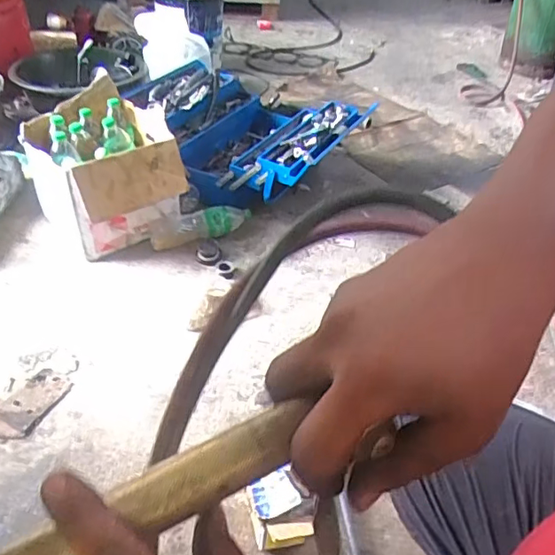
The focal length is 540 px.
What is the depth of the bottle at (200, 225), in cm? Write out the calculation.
Opposite edges: (150, 237), (250, 214)
Real size ≈ 26.7 cm
Size in pixels = √((250 - 150)² + (237 - 214)²) = 103 px
Distance = focal length × real size / size in pixels = 540 × 26.7 / 103 = 140.0 cm
